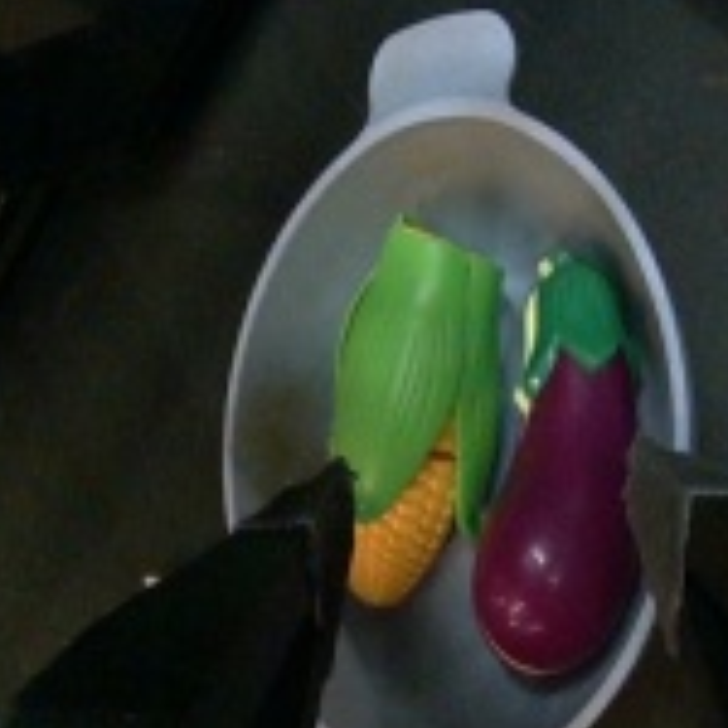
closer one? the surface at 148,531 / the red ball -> not in frame
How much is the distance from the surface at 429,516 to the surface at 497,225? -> 2.5 in
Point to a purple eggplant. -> 565,536
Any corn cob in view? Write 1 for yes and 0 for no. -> 1
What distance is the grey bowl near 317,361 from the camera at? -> 9.0 in
